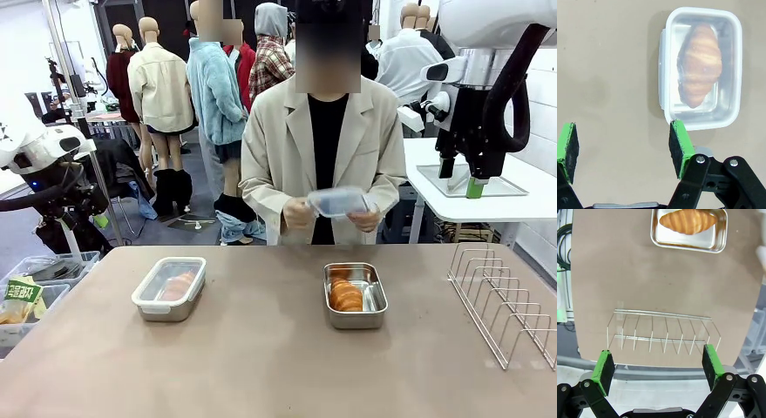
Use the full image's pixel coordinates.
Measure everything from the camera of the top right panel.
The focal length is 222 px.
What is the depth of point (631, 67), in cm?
37.7
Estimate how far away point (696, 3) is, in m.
0.383
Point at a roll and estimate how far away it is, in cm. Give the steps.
Position in the image: (699, 64)
Opposite edges: (696, 25), (702, 102)
Apparent span = √((702 - 696)² + (102 - 25)²) = 77 px
Real span ≈ 13.6 cm
Depth = focal length × real span / apparent span = 222 × 13.6 / 77 = 39.2 cm
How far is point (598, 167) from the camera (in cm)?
38.4
